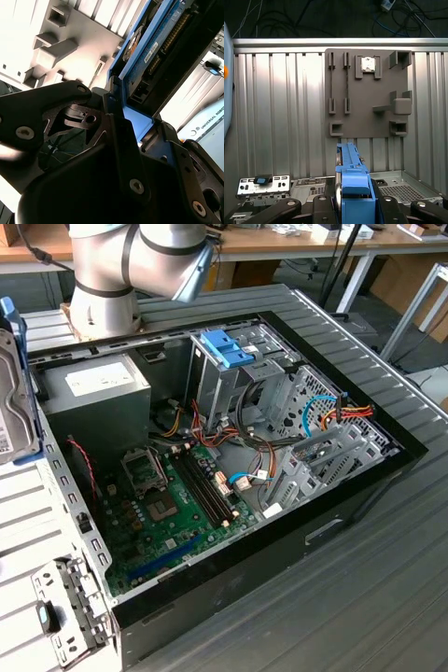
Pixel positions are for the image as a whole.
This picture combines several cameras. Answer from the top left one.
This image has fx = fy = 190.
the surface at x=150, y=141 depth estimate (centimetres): 12.7
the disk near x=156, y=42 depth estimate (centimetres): 12.8
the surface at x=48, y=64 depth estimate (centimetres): 30.9
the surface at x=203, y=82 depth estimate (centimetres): 43.7
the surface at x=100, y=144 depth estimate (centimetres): 8.9
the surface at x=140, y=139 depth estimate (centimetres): 13.5
